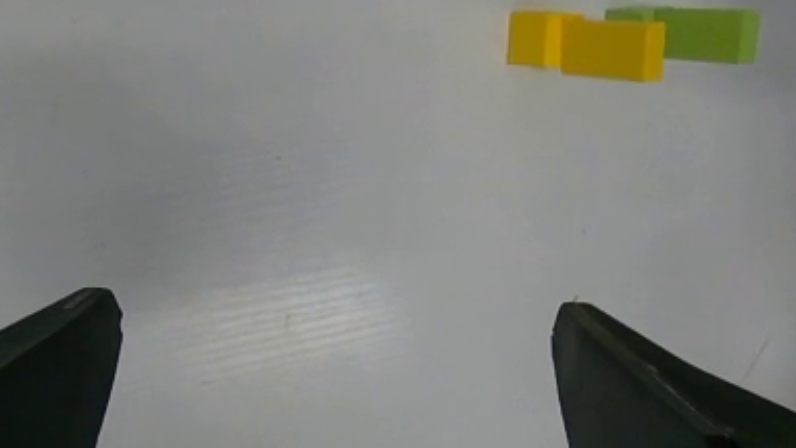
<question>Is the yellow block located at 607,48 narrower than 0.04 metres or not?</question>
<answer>yes</answer>
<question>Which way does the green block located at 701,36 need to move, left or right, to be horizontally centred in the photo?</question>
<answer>left</answer>
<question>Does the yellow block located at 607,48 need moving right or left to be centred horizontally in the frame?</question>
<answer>left</answer>
